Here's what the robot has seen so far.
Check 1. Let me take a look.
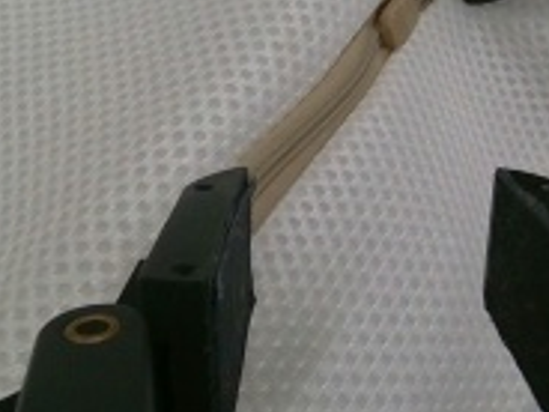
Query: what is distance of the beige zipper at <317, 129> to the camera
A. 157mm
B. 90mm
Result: A
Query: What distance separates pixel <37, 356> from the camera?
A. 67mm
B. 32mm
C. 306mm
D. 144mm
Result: A
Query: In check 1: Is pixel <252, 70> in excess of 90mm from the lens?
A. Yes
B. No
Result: A
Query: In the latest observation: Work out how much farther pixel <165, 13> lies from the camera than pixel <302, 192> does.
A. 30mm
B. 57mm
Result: A
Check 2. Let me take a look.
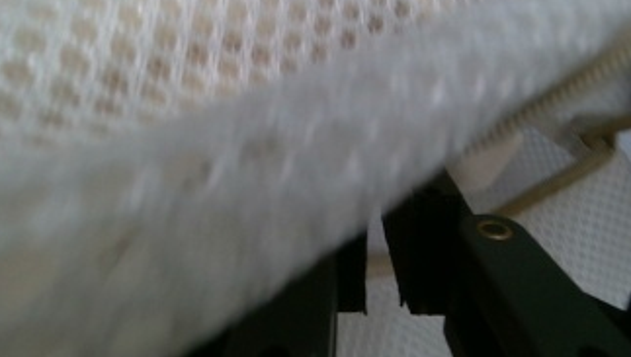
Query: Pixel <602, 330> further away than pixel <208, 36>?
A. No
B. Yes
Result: A
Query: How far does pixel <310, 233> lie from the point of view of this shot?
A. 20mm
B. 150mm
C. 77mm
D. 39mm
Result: C
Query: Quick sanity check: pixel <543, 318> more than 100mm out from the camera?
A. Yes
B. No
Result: B
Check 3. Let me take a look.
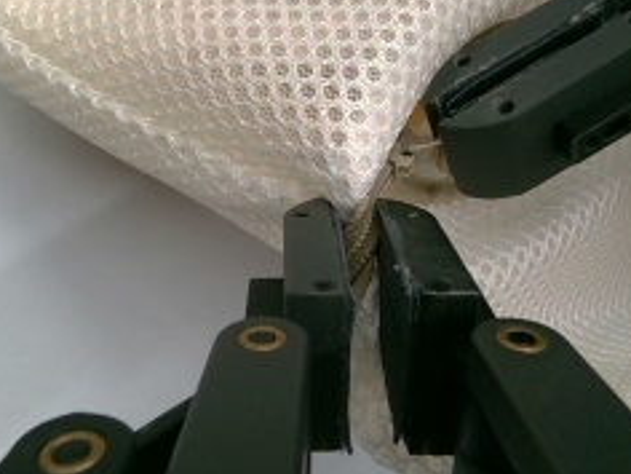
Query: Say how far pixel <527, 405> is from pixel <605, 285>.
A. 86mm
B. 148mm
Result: B
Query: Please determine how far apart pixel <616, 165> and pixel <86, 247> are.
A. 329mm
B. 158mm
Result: B
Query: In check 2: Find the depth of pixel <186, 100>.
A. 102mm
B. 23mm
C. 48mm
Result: A
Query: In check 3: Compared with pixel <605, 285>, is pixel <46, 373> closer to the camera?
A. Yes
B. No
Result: A
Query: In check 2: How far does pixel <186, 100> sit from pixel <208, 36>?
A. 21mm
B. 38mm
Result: A
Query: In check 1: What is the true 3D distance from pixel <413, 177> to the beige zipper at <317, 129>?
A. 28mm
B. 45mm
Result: A
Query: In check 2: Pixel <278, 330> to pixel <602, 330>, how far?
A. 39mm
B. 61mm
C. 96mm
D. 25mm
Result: A
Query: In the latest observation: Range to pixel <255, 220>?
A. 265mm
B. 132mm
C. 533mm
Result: B
